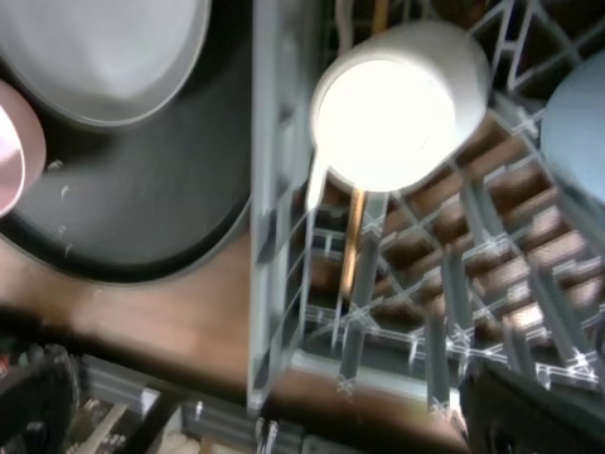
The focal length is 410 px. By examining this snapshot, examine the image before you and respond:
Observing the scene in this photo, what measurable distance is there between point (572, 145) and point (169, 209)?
27.2cm

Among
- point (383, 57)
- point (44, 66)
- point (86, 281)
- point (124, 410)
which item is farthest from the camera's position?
point (124, 410)

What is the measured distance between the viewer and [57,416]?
84 millimetres

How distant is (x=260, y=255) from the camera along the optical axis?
0.218m

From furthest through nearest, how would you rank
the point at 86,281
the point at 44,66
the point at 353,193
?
the point at 86,281, the point at 44,66, the point at 353,193

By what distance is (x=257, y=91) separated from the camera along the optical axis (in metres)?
0.178

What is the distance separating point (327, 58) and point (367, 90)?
0.097m

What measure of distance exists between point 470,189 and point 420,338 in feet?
0.403

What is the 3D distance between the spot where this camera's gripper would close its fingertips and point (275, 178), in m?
0.124

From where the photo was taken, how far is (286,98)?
202 millimetres

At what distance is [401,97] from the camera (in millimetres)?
156

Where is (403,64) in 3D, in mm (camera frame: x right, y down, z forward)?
(37, -59, 152)

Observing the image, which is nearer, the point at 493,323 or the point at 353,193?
the point at 353,193

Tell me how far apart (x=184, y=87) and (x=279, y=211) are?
132 mm

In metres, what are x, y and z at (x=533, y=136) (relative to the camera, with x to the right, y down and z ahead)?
(0.129, -0.050, 0.239)

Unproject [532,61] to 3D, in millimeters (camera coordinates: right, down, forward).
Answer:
(122, -89, 227)

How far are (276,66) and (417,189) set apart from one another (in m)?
0.142

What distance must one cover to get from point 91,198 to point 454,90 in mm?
311

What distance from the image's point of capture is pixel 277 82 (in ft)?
0.600

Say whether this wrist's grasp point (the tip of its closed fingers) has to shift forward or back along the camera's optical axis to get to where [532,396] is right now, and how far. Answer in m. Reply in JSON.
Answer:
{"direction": "back", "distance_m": 0.019}

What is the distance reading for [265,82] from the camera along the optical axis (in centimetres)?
17.6

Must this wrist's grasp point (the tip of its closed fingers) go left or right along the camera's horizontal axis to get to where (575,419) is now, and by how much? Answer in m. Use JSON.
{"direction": "right", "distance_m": 0.052}

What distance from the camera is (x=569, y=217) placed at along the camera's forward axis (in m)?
0.236

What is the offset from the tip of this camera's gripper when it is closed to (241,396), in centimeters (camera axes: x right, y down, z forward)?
(-5.4, 13.7, 31.5)

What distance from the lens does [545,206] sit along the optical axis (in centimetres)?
26.2

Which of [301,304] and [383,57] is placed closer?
[383,57]

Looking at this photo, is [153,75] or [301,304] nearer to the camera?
[153,75]
